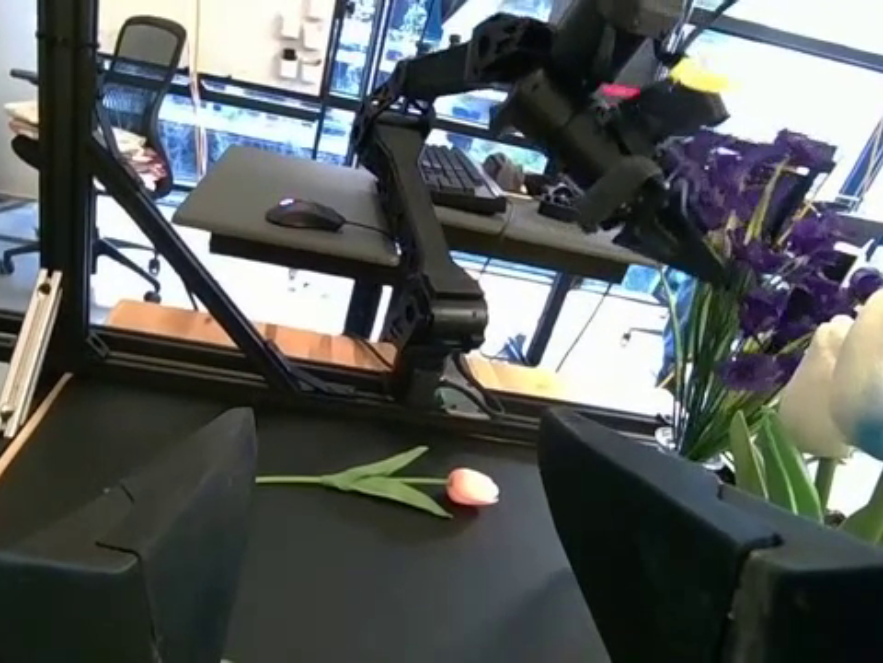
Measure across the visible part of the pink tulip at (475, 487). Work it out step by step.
Physical size ≈ 4.7 cm
Edges: (447, 487), (497, 487)
Apparent size = 497 - 447 = 50 px
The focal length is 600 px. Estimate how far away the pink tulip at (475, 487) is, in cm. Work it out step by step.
Depth = focal length × physical size / apparent size = 600 × 4.7 / 50 = 56.4 cm
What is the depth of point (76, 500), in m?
0.449
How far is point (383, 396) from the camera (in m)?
0.642
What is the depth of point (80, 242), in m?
0.536
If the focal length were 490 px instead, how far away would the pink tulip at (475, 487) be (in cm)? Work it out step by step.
Depth = focal length × physical size / apparent size = 490 × 4.7 / 50 = 46.1 cm
